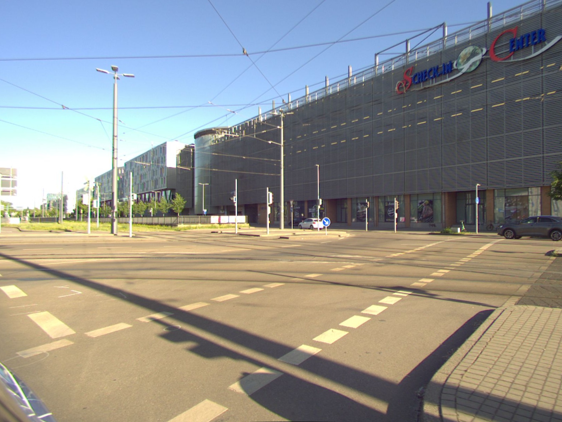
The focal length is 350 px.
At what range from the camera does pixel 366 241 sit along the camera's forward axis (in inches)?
800

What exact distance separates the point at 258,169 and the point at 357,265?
68151 millimetres

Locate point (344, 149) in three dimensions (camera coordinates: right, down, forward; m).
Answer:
(10.25, -9.65, 56.06)

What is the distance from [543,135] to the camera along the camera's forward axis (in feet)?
113

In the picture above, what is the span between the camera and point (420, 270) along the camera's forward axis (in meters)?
9.33

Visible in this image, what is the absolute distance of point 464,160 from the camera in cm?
4077

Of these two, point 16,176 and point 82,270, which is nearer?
point 82,270

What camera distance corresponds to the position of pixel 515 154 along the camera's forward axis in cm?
3613

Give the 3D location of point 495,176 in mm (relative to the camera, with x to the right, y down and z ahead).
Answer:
(23907, -3707, 38131)

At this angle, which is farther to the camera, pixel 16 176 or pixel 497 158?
pixel 497 158

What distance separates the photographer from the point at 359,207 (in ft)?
177

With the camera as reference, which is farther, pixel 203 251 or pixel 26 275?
pixel 203 251

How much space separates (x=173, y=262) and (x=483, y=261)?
10.0 meters

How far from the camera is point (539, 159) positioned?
34513 millimetres

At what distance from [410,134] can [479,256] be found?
1474 inches

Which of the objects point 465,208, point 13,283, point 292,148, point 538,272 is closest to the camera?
point 13,283

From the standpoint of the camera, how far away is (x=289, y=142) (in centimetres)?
6729

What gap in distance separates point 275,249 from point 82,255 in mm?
7829

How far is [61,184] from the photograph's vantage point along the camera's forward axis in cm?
6331

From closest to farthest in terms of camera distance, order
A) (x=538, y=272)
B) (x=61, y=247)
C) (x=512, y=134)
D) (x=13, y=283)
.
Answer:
(x=13, y=283)
(x=538, y=272)
(x=61, y=247)
(x=512, y=134)

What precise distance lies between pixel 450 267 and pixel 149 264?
8.97m

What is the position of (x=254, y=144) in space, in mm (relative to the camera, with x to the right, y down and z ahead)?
(-5989, -14745, 80157)

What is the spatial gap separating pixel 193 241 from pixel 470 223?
35.4m
